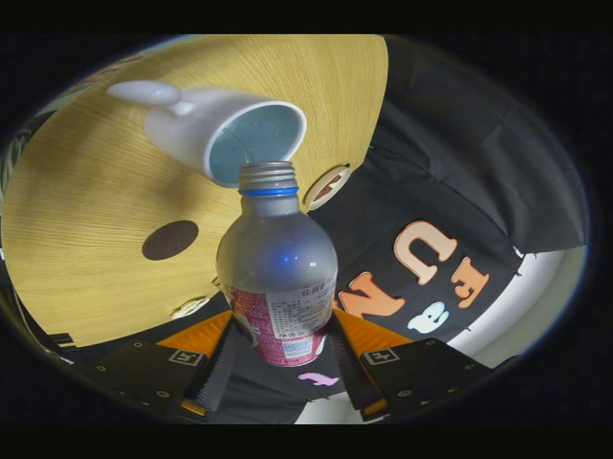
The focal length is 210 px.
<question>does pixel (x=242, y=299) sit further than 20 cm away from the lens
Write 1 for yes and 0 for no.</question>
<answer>0</answer>
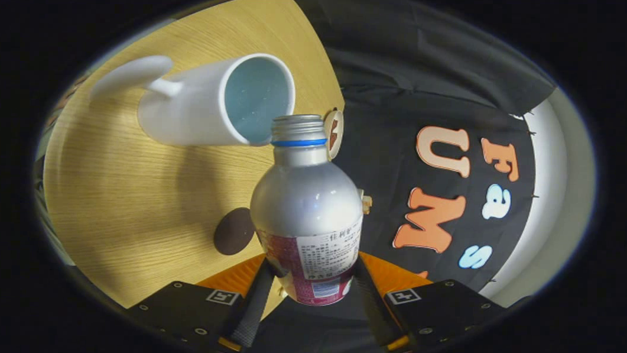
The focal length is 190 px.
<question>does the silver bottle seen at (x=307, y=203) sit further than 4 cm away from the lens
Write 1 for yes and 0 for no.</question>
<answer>1</answer>
